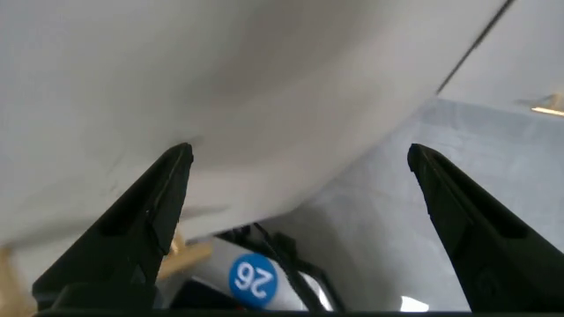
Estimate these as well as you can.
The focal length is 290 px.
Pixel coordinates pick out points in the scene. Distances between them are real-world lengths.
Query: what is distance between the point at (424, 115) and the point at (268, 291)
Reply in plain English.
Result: The Euclidean distance from the point at (424, 115) to the point at (268, 291) measures 55.0cm.
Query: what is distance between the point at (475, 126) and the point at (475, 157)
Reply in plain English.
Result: The Euclidean distance from the point at (475, 126) to the point at (475, 157) measures 7.3cm.
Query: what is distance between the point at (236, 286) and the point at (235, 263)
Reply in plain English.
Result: The Euclidean distance from the point at (236, 286) to the point at (235, 263) measures 4.2cm.
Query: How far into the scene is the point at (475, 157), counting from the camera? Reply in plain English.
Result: Relative to the camera, the point at (475, 157) sits at a depth of 68.2cm.
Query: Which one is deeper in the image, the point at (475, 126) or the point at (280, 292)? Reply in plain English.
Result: From the camera's viewpoint, the farther of the point at (280, 292) and the point at (475, 126) is the point at (475, 126).
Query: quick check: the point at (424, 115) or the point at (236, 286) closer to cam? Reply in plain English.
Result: From the camera's viewpoint, the closer of the point at (424, 115) and the point at (236, 286) is the point at (236, 286).
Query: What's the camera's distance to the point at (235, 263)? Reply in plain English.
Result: The camera is separated from the point at (235, 263) by 55.2cm.
